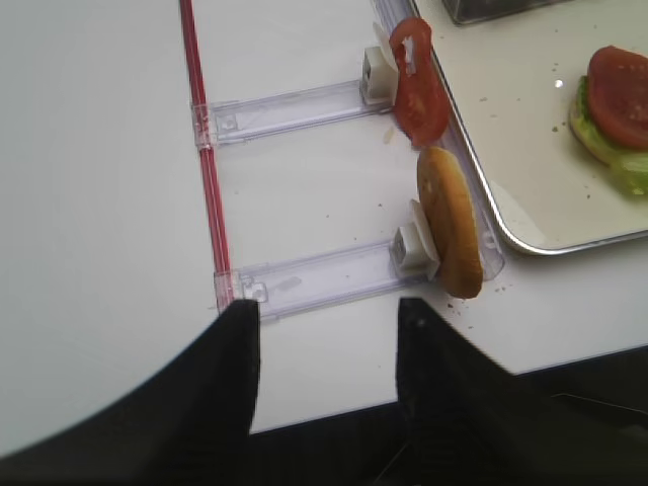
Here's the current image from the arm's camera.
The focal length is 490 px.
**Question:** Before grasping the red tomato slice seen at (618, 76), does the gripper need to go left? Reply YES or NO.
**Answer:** NO

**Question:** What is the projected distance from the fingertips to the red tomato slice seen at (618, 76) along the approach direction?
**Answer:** ~0.253 meters

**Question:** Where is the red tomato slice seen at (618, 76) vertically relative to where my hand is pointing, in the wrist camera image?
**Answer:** up: 0.036 meters

